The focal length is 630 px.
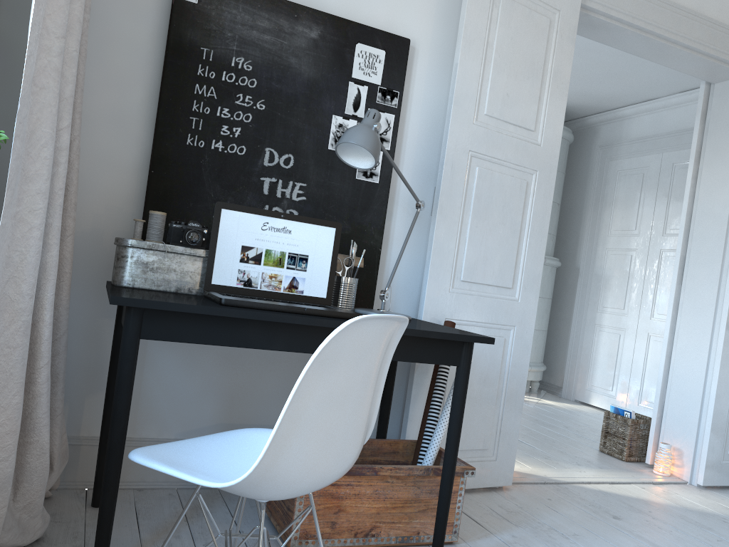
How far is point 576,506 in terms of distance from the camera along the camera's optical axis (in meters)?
2.86

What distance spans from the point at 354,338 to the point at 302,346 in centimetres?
62

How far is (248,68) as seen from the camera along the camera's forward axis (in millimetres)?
2384

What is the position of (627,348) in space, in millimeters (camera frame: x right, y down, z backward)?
(2316, 559, -5558)

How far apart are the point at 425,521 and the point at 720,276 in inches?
94.6

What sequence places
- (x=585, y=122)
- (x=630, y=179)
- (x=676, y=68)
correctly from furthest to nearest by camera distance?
(x=585, y=122) > (x=630, y=179) > (x=676, y=68)

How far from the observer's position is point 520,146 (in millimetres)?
2817

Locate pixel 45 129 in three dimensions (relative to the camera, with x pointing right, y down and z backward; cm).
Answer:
(-75, -36, -147)

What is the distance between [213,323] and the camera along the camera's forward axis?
5.68 feet

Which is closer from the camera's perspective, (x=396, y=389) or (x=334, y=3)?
(x=334, y=3)

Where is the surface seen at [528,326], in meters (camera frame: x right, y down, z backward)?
(0.76, 0.19, -2.94)

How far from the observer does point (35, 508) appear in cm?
171

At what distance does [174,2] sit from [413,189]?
1.18 m

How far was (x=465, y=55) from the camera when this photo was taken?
2612 millimetres

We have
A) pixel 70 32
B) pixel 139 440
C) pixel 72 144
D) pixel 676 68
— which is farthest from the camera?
pixel 676 68

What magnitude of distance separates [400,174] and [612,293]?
405 cm

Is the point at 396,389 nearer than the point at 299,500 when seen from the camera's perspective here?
No

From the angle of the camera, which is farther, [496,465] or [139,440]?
[496,465]

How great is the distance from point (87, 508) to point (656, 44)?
3.38 meters

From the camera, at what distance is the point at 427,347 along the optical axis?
2001mm

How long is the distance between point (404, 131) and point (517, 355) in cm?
114

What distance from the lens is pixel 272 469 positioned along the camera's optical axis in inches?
47.6

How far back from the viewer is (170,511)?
218cm
